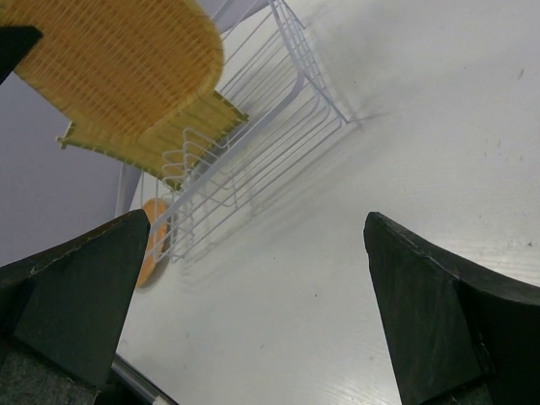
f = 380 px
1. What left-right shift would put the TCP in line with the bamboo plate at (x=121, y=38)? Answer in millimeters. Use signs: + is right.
-151
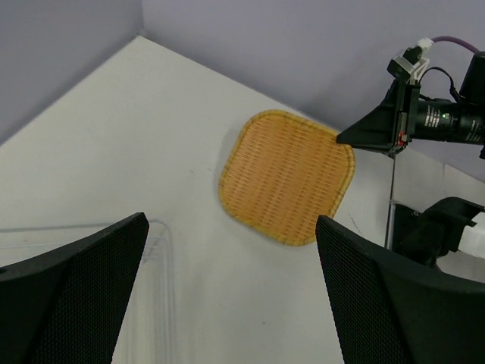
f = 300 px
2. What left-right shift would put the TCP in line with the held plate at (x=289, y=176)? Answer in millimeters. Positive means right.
81
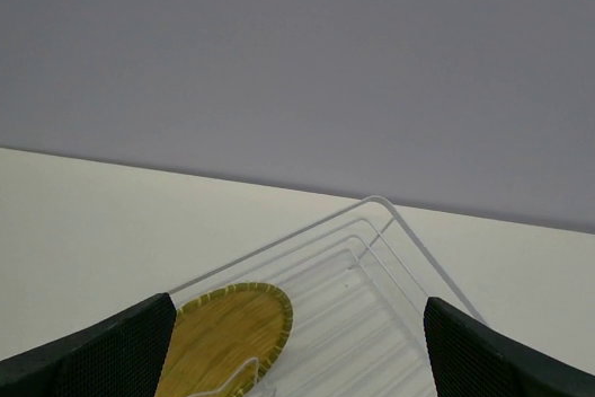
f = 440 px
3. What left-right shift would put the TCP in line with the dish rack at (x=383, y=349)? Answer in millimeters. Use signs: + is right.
90
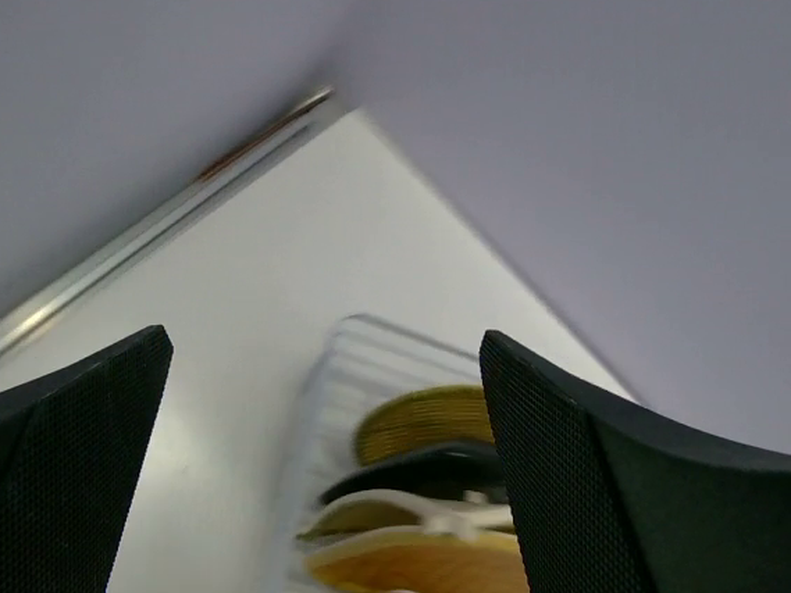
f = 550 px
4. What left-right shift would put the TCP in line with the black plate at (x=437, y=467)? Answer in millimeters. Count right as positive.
61
